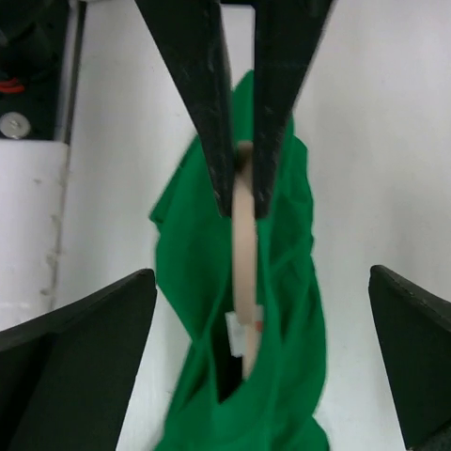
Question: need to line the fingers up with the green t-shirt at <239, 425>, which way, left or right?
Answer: left

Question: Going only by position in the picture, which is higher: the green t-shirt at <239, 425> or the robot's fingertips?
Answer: the robot's fingertips

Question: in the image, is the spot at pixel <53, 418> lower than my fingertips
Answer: yes

